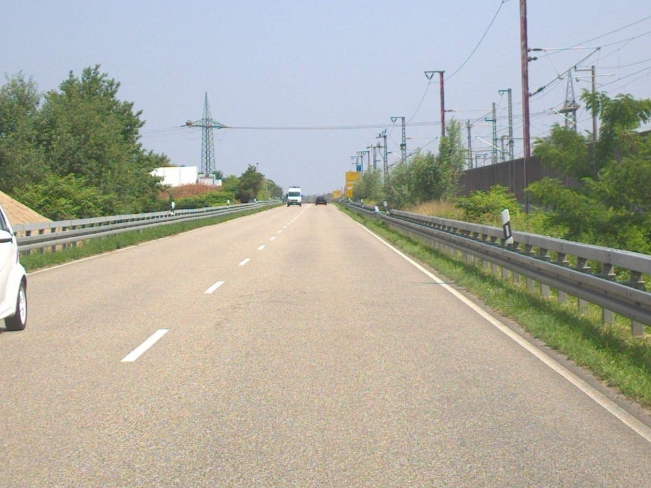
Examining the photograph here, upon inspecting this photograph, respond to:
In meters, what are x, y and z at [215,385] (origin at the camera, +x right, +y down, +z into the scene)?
(-0.87, 1.10, 14.45)

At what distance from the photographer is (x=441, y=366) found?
53.2 feet

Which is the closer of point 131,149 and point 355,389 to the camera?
point 355,389

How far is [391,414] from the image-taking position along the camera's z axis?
12742 mm

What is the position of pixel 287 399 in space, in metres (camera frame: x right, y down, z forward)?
(-0.28, 1.15, 13.61)

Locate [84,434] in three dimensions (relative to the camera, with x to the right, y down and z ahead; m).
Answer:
(-1.51, 1.19, 11.52)

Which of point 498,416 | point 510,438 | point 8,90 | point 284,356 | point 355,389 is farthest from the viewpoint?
point 8,90

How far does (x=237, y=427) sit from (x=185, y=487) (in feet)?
8.18

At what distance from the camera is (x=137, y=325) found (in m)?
20.9

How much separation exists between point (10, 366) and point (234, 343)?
2.93 meters

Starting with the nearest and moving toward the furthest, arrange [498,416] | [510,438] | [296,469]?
[296,469]
[510,438]
[498,416]

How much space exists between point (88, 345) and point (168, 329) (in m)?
1.76

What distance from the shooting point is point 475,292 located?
90.9ft

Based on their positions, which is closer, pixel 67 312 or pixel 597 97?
pixel 67 312

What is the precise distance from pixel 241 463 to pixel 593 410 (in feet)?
12.1

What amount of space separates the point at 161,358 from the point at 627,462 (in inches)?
279

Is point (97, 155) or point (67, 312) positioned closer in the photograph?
point (67, 312)

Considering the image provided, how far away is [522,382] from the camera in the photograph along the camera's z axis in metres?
14.9

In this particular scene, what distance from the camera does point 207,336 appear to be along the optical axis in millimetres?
19154

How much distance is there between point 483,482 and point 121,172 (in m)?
68.3

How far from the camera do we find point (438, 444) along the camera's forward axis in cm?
1118

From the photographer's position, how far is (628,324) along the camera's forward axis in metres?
20.9

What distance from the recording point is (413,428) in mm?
12028
